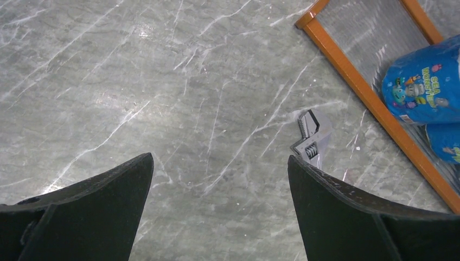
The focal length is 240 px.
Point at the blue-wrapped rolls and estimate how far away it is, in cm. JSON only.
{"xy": [423, 81], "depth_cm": 29.6}
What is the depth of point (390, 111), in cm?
35.4
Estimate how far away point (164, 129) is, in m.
0.291
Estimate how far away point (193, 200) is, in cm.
29.9
